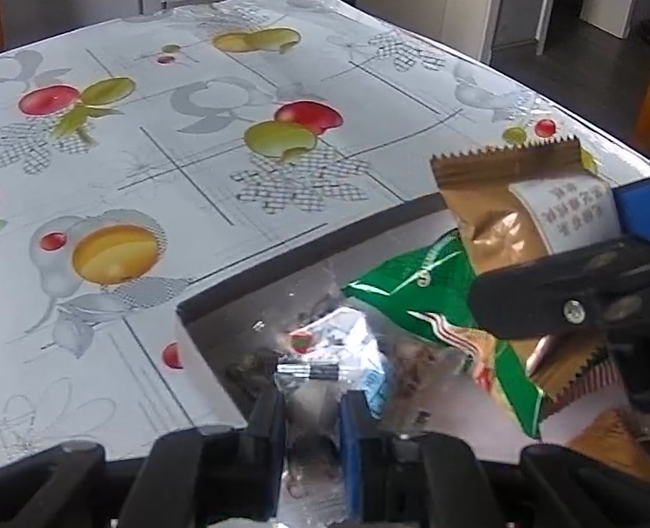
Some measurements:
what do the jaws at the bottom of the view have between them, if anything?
a clear plastic wrapper
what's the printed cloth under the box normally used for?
covering a table
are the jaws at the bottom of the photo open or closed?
partly open
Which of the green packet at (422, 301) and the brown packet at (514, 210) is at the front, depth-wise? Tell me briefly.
The brown packet is closest.
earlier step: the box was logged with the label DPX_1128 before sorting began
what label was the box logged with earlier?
the box was logged with the label DPX_1128.
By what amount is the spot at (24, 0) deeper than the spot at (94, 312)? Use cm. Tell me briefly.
I'd say 93.5 cm.
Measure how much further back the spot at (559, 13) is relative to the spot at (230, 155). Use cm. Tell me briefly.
Close to 253.0 cm.
